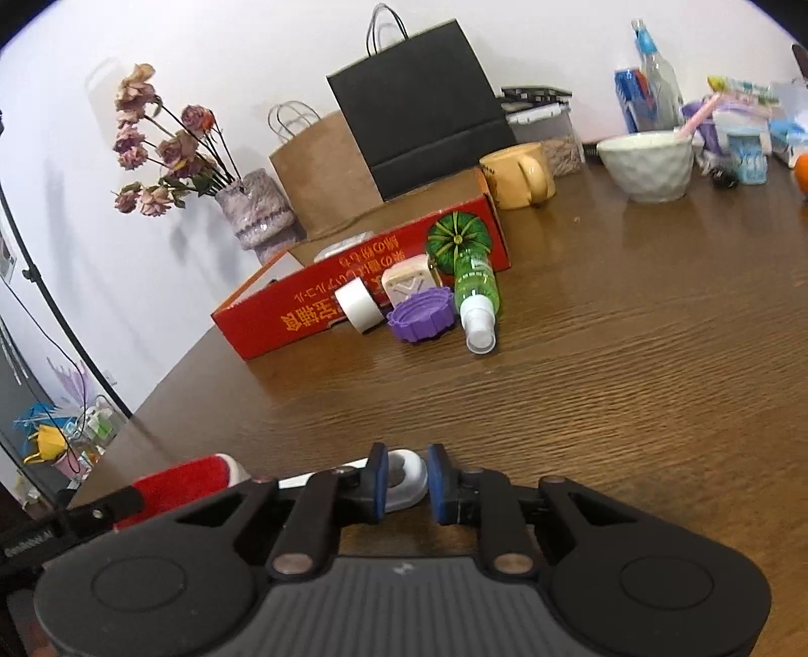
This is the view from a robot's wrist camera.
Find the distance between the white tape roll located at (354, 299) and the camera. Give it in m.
0.313 meters

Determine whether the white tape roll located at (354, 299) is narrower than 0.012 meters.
No

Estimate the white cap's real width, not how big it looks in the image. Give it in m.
0.020 meters

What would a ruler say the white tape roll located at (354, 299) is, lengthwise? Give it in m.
0.044 meters

